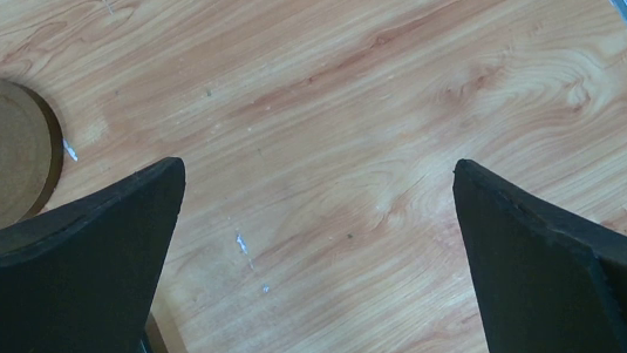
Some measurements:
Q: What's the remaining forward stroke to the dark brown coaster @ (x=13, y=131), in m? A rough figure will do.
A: 0.11 metres
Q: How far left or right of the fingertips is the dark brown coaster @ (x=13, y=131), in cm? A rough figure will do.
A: 22 centimetres to the left
